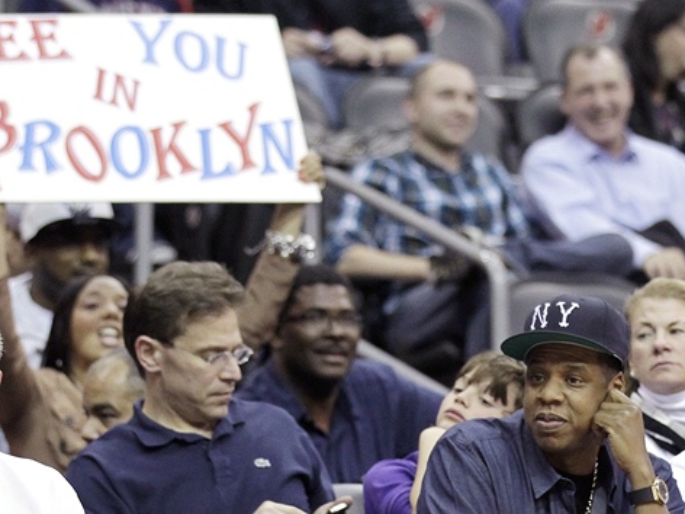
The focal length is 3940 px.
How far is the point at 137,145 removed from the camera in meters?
12.1

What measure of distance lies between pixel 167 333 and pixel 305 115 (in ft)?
22.9

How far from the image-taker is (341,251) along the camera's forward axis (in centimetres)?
1520

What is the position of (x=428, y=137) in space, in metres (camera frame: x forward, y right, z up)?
(16.05, 0.35, 0.49)

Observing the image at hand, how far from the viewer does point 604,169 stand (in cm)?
1678

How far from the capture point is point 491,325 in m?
14.2

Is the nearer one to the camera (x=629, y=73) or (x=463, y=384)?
(x=463, y=384)

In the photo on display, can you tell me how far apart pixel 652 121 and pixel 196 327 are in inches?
331

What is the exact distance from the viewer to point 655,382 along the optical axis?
11320 millimetres

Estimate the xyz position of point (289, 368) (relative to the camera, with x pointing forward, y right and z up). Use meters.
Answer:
(12.68, -0.17, -0.36)

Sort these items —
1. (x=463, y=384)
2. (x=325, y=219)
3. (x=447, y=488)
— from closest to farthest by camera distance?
(x=447, y=488), (x=463, y=384), (x=325, y=219)

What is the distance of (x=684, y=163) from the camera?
17.2 meters

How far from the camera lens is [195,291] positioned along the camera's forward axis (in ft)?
32.9

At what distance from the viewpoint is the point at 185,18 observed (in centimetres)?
1276

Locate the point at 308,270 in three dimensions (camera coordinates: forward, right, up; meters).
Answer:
(12.97, -0.11, -0.05)

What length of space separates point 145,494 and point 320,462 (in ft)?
2.77

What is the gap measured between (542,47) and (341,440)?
25.2 ft

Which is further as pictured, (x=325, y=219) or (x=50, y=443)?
(x=325, y=219)

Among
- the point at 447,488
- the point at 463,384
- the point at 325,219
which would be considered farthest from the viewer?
the point at 325,219

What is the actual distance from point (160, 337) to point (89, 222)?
311 cm

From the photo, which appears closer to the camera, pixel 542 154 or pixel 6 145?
pixel 6 145

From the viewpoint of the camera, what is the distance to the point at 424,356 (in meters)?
14.9

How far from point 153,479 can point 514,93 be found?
972 cm
